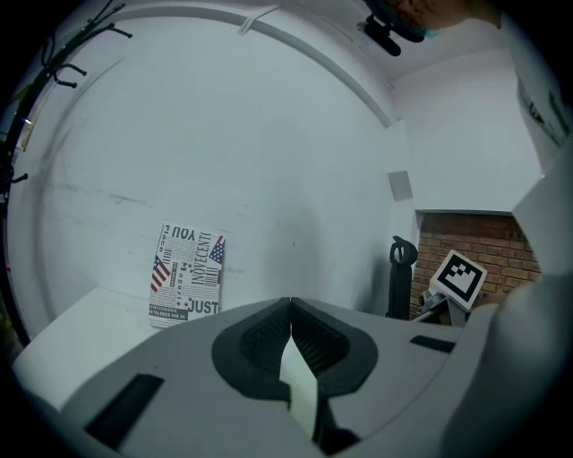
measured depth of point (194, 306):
26.3 centimeters
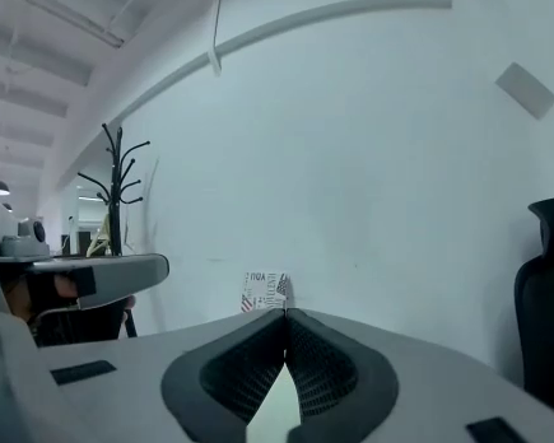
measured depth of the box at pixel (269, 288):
66.9 centimeters
